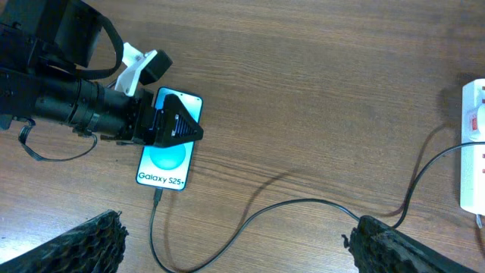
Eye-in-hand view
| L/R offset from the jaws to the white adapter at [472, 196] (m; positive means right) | 0.331 |
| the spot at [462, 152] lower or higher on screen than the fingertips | higher |
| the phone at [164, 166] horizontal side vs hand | left |
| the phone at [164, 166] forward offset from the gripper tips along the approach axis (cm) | 26.5 |
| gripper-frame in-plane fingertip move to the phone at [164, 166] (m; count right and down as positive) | -0.124, 0.137 |
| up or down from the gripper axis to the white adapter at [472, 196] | down |
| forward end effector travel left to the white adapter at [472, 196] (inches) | 8.3 |
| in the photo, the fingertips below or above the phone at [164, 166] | below |
